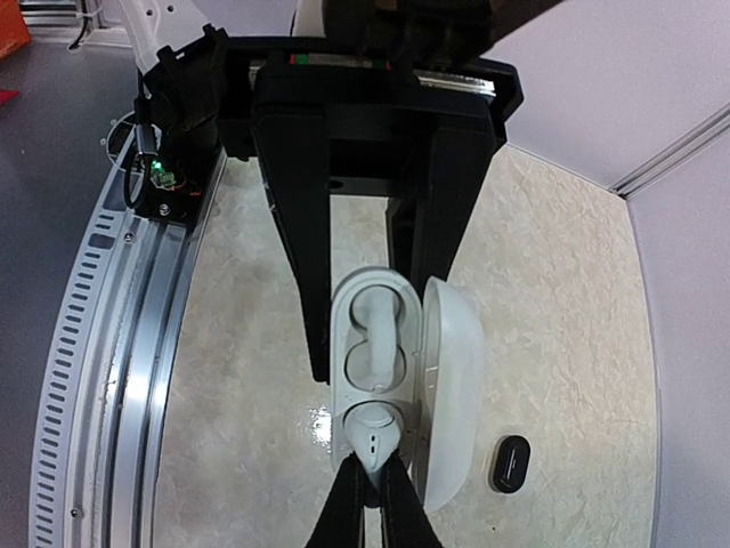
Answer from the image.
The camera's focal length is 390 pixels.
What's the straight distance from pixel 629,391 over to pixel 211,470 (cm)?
around 57.6 centimetres

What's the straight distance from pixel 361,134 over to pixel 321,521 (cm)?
around 10.3 centimetres

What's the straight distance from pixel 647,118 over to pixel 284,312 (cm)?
around 65.6 centimetres

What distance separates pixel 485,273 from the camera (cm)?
around 46.8 centimetres

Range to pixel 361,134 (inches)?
around 4.5 inches

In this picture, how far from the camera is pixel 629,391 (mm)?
around 489 millimetres

